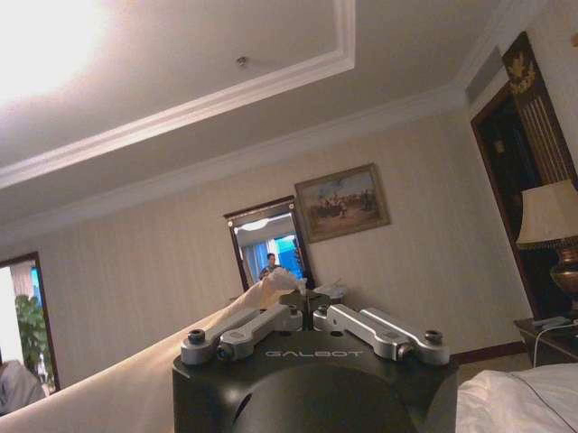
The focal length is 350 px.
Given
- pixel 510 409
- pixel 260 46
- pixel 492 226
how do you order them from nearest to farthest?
pixel 510 409, pixel 260 46, pixel 492 226

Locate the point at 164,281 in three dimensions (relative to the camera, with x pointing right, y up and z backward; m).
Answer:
(-1.298, -0.680, -3.829)

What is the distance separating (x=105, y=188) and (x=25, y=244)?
55.10 inches

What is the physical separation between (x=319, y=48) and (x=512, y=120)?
5.794 feet

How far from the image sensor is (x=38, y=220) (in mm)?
4206

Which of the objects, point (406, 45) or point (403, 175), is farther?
point (403, 175)

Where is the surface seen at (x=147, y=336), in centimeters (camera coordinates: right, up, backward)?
(-148.3, -126.7, -381.5)

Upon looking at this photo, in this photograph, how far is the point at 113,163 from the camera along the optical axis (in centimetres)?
321.5

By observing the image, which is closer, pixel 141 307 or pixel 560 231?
pixel 560 231

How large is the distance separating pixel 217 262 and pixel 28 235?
244.5 cm

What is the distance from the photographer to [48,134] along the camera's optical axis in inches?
106.50

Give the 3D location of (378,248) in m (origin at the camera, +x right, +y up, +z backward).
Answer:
(0.919, -0.284, -3.439)

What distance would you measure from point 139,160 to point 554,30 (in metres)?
3.200

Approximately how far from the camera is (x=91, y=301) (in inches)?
156.95

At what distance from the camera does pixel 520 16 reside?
86.41 inches

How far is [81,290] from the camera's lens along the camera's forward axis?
402.6cm

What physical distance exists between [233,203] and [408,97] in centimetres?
205.9

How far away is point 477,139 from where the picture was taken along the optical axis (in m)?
3.281

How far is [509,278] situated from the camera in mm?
3199

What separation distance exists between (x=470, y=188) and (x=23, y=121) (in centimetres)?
371.8

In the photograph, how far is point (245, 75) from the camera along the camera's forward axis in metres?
2.578

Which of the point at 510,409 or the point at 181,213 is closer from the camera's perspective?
the point at 510,409

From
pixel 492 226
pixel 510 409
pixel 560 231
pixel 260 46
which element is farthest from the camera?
pixel 492 226
